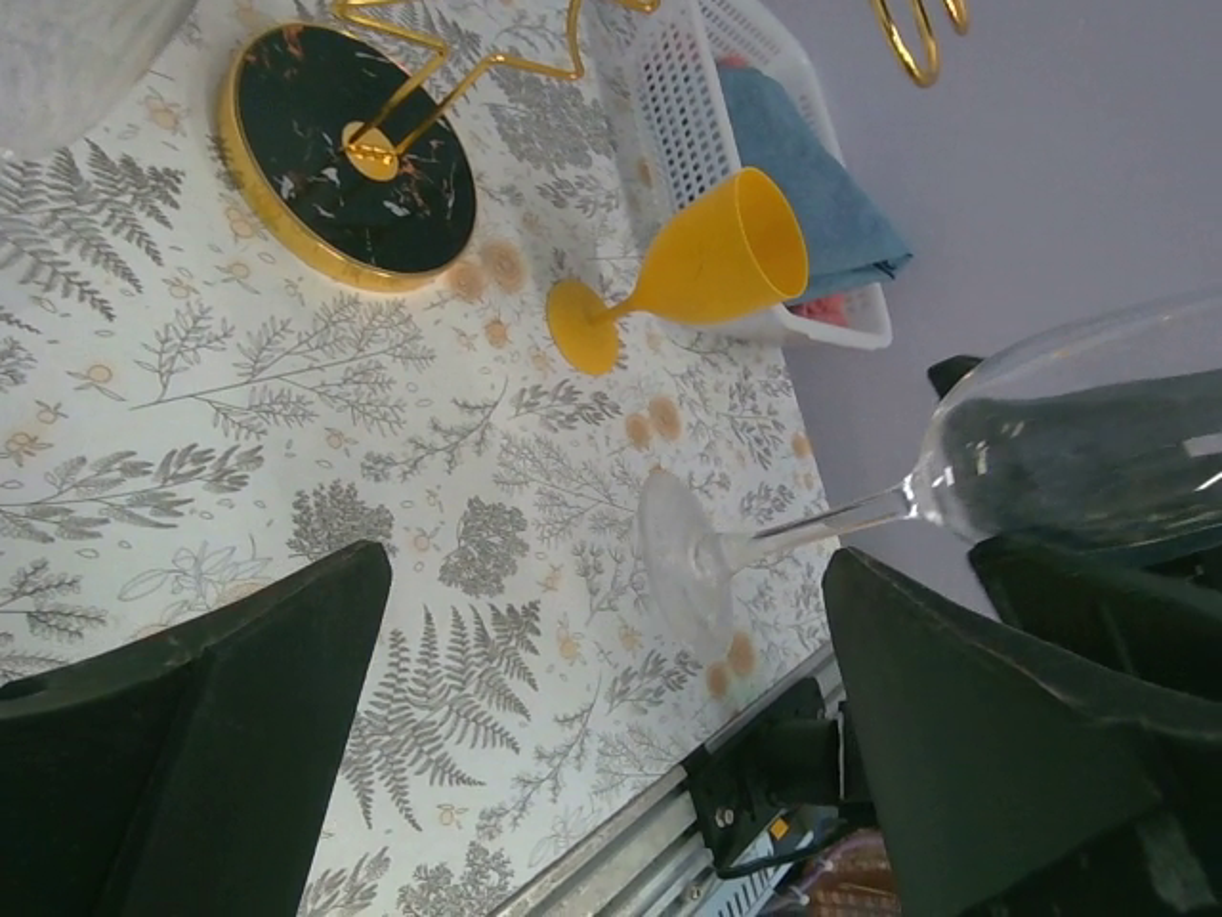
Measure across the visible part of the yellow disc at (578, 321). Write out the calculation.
Actual size ≈ 7.5 cm
Endpoints: (559, 282), (604, 372)
Size in the image = √((604 − 559)² + (372 − 282)²) = 101 px
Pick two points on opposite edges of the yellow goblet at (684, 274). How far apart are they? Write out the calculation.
Actual size ≈ 18.4 cm
Endpoints: (554, 340), (795, 220)
Size in the image = √((795 − 554)² + (340 − 220)²) = 269 px
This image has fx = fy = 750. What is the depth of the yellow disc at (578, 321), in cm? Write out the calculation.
Depth = focal length × actual size / size in the image = 750 × 7.5 / 101 = 55.7 cm
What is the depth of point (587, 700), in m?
0.47
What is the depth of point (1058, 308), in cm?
69.2
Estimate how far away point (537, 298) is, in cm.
53.1
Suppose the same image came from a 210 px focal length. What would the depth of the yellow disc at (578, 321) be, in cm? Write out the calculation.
Depth = focal length × actual size / size in the image = 210 × 7.5 / 101 = 15.6 cm
